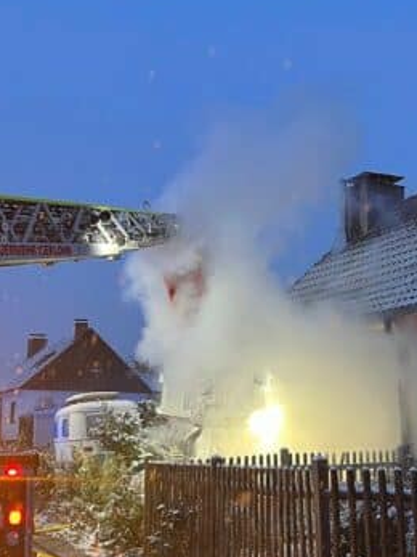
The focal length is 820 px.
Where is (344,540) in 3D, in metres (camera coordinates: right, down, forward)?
(1.16, 2.24, 6.96)

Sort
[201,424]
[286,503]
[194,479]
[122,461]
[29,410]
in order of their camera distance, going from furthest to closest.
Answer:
1. [29,410]
2. [201,424]
3. [122,461]
4. [194,479]
5. [286,503]

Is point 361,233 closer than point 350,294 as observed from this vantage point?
No

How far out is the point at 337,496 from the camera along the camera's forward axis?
635cm

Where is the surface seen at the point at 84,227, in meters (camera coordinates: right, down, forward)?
(-1.65, -0.68, 10.90)

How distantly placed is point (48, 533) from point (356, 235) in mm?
10133

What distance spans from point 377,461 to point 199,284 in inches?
222

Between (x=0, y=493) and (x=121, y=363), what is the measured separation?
42390mm

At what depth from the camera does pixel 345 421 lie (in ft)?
46.9

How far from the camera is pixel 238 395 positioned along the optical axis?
1647 centimetres

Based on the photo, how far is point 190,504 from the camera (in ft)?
29.2

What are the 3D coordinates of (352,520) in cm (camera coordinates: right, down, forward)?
(109, 185, 621)

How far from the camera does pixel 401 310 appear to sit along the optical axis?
514 inches

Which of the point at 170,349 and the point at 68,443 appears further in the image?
the point at 68,443

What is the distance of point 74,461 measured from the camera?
1613cm

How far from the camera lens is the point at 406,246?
52.6ft

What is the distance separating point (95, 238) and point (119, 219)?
60 cm

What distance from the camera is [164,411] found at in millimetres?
18146

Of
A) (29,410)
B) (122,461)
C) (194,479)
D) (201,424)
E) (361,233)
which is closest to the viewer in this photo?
(194,479)

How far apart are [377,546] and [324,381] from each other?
8.25 metres

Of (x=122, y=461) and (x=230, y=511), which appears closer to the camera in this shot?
(x=230, y=511)

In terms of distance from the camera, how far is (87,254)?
11.1 metres

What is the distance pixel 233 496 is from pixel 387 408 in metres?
6.27
